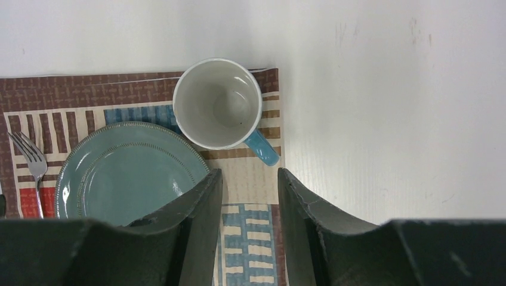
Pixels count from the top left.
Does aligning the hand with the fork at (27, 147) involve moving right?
no
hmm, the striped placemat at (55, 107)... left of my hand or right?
left
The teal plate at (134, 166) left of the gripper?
yes
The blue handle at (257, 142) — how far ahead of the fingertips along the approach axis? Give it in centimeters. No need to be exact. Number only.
8
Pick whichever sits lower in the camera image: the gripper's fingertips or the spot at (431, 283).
the spot at (431, 283)
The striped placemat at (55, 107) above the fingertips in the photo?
yes
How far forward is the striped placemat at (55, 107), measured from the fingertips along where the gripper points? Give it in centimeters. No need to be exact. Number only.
17
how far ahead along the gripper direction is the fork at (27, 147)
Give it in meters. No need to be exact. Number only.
0.14
